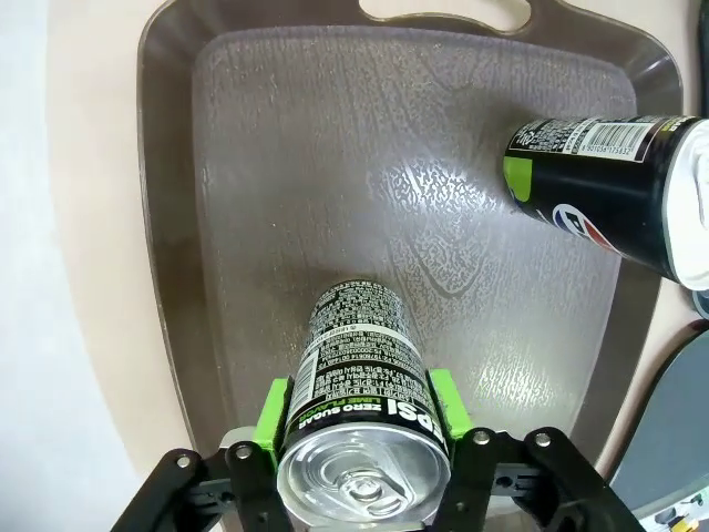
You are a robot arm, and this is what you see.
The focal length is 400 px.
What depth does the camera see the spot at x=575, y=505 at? Approx. 7.0 centimeters
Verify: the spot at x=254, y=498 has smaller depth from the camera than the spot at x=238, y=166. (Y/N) Y
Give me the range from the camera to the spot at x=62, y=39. Approx. 14.5 centimeters
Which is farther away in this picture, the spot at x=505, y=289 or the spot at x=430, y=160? The spot at x=505, y=289
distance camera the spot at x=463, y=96 Approx. 17.6 centimeters
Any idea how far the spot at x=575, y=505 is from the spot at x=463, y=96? Approx. 17.6 centimeters
